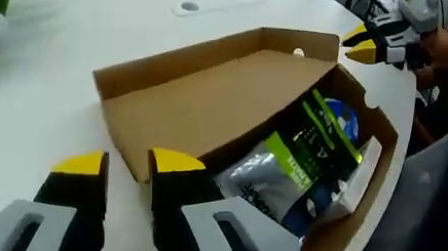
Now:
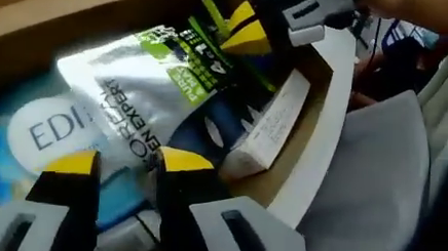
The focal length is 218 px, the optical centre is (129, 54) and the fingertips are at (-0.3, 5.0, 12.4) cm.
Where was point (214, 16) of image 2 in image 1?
[322, 105]
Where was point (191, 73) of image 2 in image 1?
[302, 167]
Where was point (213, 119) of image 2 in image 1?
[312, 198]
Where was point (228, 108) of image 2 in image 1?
[324, 186]
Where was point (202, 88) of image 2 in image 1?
[309, 178]
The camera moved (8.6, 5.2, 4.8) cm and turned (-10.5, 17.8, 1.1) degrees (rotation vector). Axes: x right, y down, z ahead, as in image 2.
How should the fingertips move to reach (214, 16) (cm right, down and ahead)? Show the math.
Same point in image 1: (322, 105)
Lens distortion: too large to triangulate
Estimated depth ≈ 18.4 cm
Right of the camera ≈ 7.7 cm
Down from the camera ≈ -3.4 cm
Offset = (right, down, depth) - fingertips = (7.7, -3.4, 18.4) - (-0.3, 5.0, 12.4) = (8.0, -8.4, 6.0) cm
If I closed now, would that point be between the fingertips? no
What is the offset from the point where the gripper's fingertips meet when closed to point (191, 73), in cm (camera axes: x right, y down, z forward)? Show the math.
Same point in image 1: (302, 167)
Lens distortion: too large to triangulate
Estimated depth ≈ 15.8 cm
Right of the camera ≈ 4.7 cm
Down from the camera ≈ 1.4 cm
Offset = (right, down, depth) - fingertips = (4.7, 1.4, 15.8) - (-0.3, 5.0, 12.4) = (5.0, -3.6, 3.4) cm
If I closed now, would that point be between the fingertips? no
